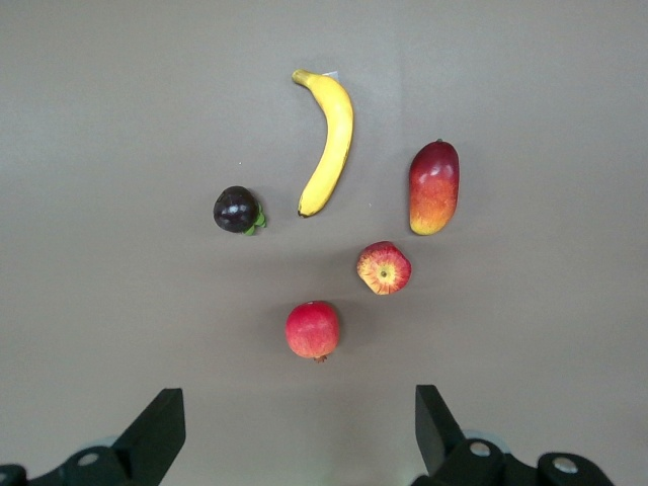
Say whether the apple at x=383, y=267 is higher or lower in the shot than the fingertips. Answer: Higher
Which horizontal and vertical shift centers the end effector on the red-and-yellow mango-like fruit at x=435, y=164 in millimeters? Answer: 143 millimetres right; 135 millimetres up
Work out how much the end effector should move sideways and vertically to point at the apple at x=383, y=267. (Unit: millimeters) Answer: 82 millimetres right; 6 millimetres up
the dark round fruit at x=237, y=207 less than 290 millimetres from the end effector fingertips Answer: No
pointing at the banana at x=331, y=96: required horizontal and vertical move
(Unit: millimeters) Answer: 15 millimetres right; 222 millimetres up
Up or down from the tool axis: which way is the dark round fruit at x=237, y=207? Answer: Up
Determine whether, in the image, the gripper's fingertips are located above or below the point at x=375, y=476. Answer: Above
